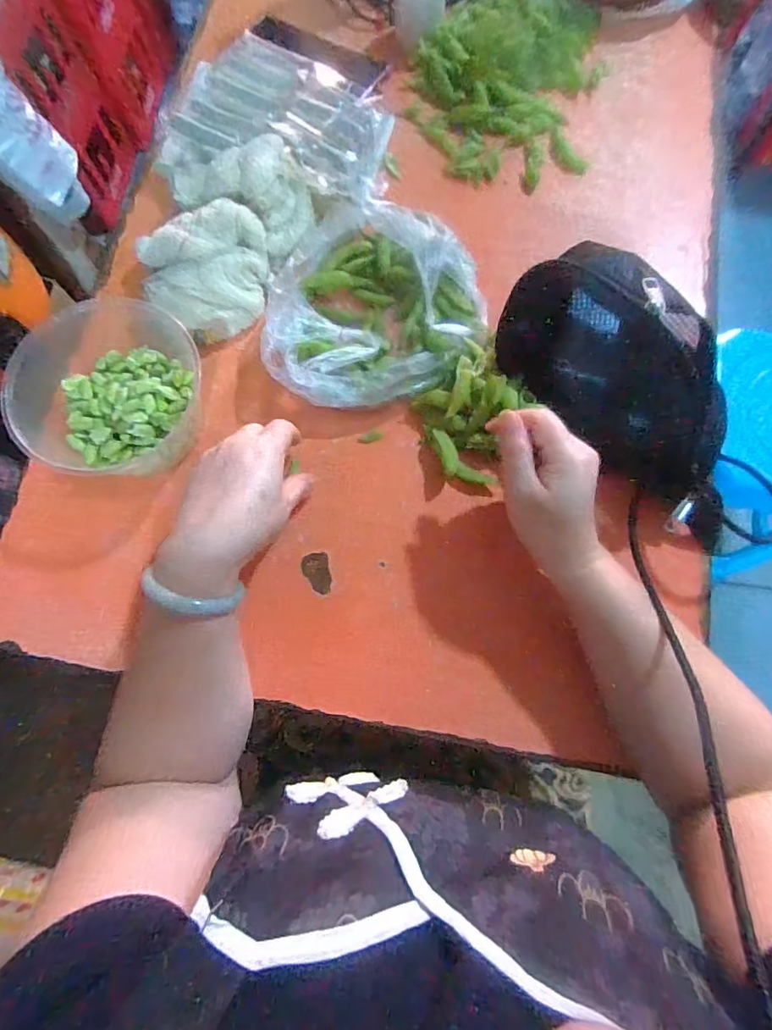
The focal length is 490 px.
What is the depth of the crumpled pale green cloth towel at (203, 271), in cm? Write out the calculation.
Edge pixels: (213, 201), (213, 344)
Physical span: about 12.8 cm
Apparent span = 344 - 201 = 143 px
Depth = focal length * physical span / apparent span = 490 * 12.8 / 143 = 43.9 cm
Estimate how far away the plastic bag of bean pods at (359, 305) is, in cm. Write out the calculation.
Edge pixels: (265, 308), (486, 309)
Physical span: about 19.5 cm
Apparent span = sqrt((486 - 265)^2 + (309 - 308)^2) = 221 px
Depth = focal length * physical span / apparent span = 490 * 19.5 / 221 = 43.2 cm
